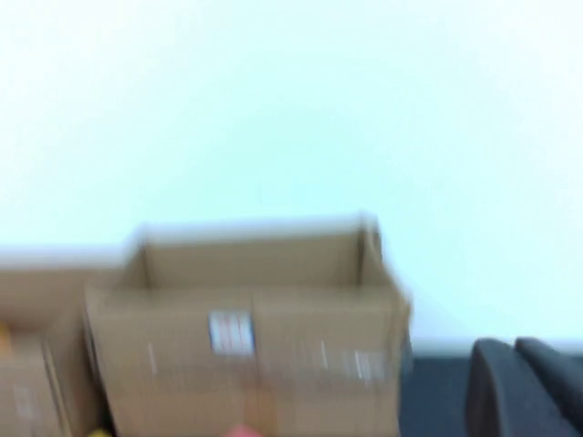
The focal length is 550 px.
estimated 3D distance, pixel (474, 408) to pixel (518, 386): 2.1 centimetres
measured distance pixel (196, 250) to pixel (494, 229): 35.3 centimetres
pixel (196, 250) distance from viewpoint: 65.1 centimetres
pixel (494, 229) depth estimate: 65.7 centimetres
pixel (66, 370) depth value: 50.2 centimetres
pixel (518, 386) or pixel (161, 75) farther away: pixel (161, 75)
